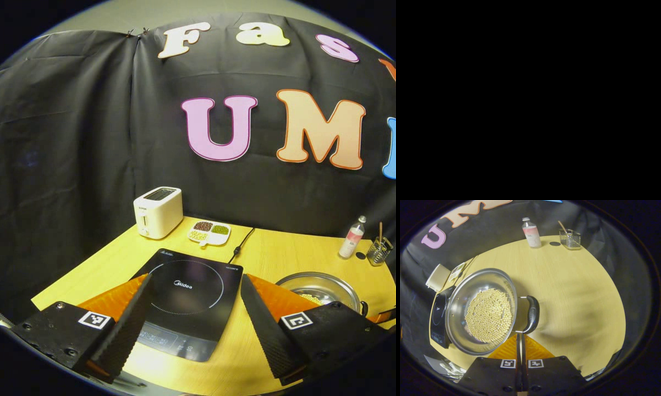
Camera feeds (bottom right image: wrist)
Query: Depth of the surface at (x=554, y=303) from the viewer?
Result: About 0.212 metres.
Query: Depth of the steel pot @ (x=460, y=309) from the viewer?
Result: About 0.241 metres.
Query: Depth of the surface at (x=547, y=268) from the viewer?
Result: About 0.271 metres.
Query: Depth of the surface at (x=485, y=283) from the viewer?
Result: About 0.256 metres.
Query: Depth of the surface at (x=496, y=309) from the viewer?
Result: About 0.234 metres.
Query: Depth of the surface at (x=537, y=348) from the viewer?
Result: About 0.093 metres.
